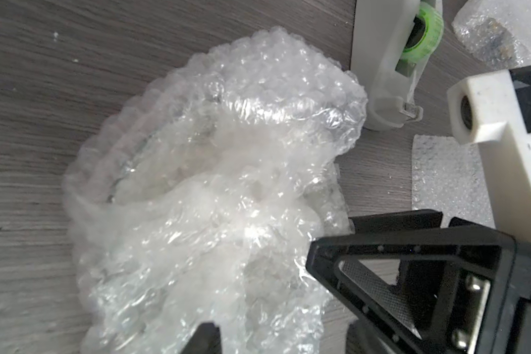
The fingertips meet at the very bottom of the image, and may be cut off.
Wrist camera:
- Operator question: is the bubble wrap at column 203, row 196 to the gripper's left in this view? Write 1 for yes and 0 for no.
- 1
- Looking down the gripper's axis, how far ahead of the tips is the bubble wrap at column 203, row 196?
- 2.4 inches
